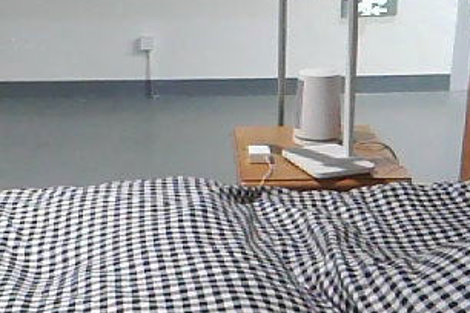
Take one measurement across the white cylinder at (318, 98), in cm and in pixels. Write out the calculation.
Actual size ≈ 18.2 cm
Edges: (316, 140), (321, 69)
Size in the image = √((321 − 316)² + (140 − 69)²) = 71 px
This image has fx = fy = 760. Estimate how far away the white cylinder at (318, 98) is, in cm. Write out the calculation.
Depth = focal length × actual size ÷ size in the image = 760 × 18.2 ÷ 71 = 194.8 cm
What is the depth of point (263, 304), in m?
0.97
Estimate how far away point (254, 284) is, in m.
1.03
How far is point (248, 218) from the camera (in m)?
1.33
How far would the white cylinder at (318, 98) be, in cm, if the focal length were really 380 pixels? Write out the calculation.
Depth = focal length × actual size ÷ size in the image = 380 × 18.2 ÷ 71 = 97.4 cm
